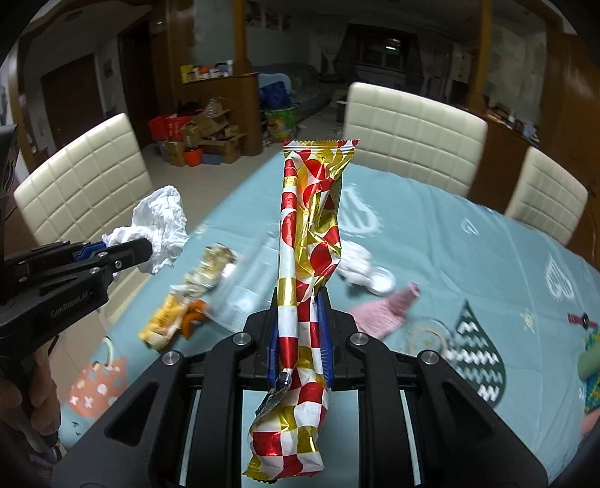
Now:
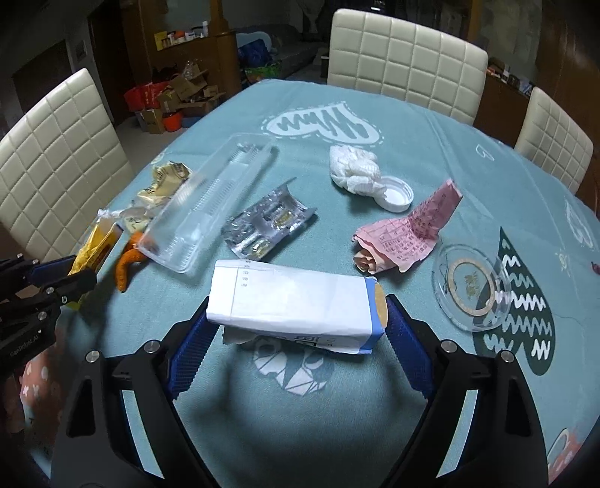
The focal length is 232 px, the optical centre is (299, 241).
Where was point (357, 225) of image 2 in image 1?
[351, 306]
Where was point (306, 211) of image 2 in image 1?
hidden
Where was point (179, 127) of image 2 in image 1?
[199, 162]
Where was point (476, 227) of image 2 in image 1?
[442, 303]
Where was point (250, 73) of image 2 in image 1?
[270, 115]
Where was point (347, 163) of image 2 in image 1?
[348, 260]
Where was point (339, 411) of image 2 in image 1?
[330, 418]
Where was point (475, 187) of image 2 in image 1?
[450, 267]
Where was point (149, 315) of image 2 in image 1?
hidden
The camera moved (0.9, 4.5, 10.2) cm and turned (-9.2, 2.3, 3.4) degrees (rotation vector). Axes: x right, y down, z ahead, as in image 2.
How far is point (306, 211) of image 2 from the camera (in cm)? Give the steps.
In image 1: hidden, so can't triangulate
Estimated depth: about 19.3 cm
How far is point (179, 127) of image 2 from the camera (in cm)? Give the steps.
In image 1: (199, 162)
Lens distortion: too large to triangulate
Estimated depth: about 187.9 cm
